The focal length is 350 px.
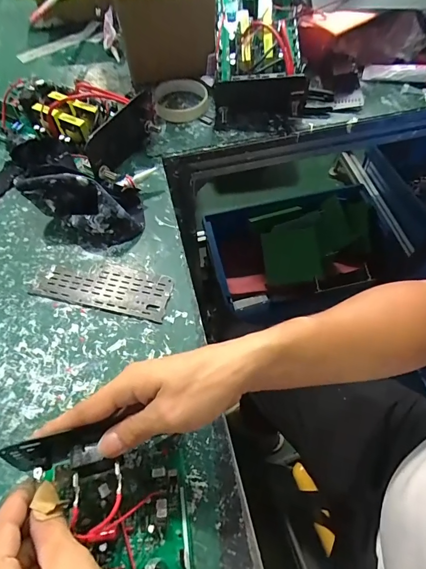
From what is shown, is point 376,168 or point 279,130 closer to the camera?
point 279,130

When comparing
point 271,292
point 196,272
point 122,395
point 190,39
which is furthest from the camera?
point 196,272

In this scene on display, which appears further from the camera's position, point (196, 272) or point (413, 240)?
point (196, 272)

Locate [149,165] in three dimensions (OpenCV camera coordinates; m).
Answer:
(-0.090, -0.168, 0.489)

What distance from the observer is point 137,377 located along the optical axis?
0.810ft

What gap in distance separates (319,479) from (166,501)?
1.069ft

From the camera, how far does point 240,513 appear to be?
29.1 centimetres

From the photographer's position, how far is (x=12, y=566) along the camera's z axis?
19.1 centimetres

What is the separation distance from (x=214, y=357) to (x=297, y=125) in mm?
413

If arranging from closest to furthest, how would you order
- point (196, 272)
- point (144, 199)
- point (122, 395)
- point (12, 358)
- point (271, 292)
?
point (122, 395) < point (12, 358) < point (144, 199) < point (271, 292) < point (196, 272)

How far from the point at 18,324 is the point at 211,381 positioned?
0.245 metres

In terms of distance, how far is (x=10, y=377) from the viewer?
0.344m

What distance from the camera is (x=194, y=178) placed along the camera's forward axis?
1.808ft

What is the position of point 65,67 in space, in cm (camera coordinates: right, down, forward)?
(-25.0, -36.7, 59.1)

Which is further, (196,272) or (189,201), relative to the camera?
(196,272)

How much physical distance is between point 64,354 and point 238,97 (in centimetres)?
42.5

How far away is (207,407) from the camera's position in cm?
23.8

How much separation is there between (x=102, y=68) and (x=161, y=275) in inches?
17.35

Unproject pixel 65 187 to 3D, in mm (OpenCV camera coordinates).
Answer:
(-172, -113, 405)

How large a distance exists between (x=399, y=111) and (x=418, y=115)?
36 mm

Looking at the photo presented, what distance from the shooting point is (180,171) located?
0.529 m

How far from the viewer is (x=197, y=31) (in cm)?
50.5

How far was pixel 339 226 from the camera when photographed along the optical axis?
1.013 meters
